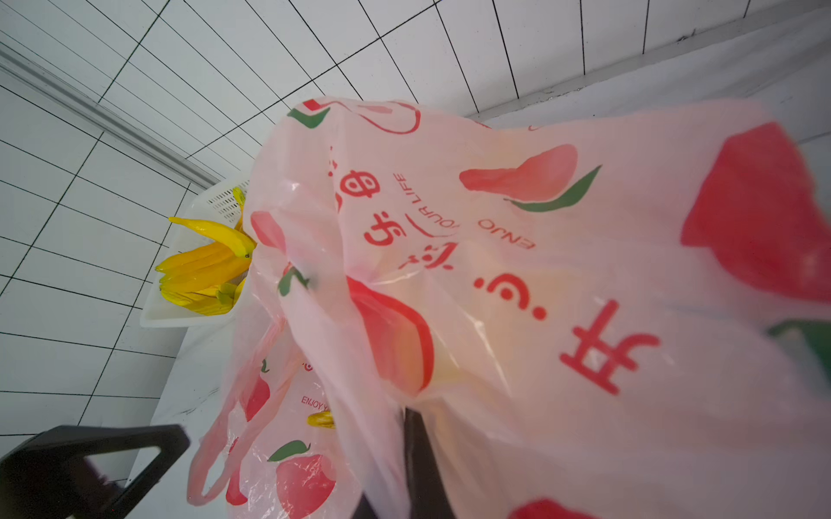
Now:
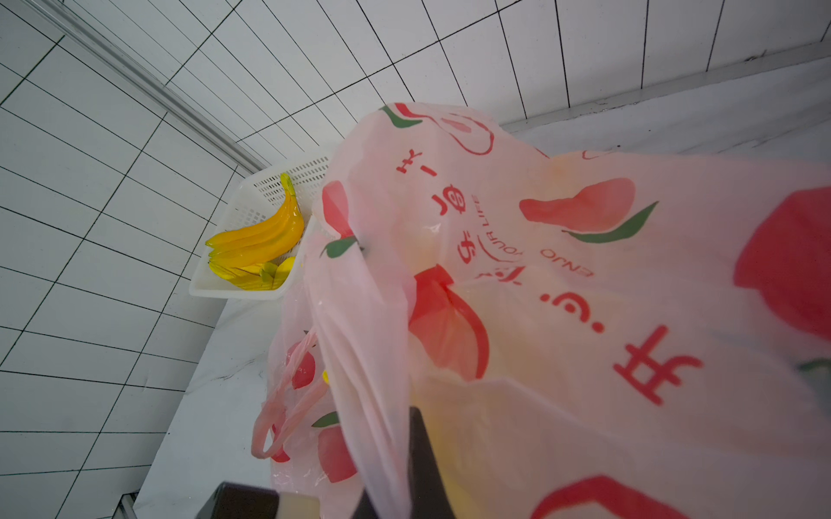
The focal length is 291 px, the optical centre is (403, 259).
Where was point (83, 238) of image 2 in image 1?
[11, 276]
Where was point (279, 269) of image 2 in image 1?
[238, 289]
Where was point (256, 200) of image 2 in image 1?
[210, 218]
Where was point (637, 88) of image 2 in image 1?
[580, 74]
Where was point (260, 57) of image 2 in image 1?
[196, 66]
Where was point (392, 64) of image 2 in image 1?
[336, 65]
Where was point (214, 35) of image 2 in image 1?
[142, 45]
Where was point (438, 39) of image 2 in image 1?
[378, 36]
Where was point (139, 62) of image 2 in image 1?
[64, 79]
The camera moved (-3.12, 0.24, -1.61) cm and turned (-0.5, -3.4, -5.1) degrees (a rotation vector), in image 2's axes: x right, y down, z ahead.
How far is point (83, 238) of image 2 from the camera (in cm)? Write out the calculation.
Match in image 1: (11, 276)
Lens distortion: small
Corrected for the turn = (11, 276) rotated by (0.5, 3.4, 5.1) degrees = (56, 241)
Shift in x = 56 - 83 = -27 px
Pixels from centre = 56 - 403 = -347 px
Depth = (focal length * move right - pixels from centre * move ahead) / shift = (291 * (-3.12) - (-347) * (-1.61)) / (-27) = (-907.92 - 558.67) / (-27) = -1466.59 / (-27) = 54.3 cm
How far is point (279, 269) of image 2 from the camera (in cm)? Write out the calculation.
Match in image 1: (238, 289)
Lens distortion: small
Corrected for the turn = (238, 289) rotated by (0.5, 3.4, 5.1) degrees = (258, 272)
Shift in x = 258 - 279 = -21 px
Pixels from centre = 258 - 403 = -145 px
Depth = (focal length * move right - pixels from centre * move ahead) / shift = (291 * (-3.12) - (-145) * (-1.61)) / (-21) = (-907.92 - 233.45) / (-21) = -1141.37 / (-21) = 54.4 cm
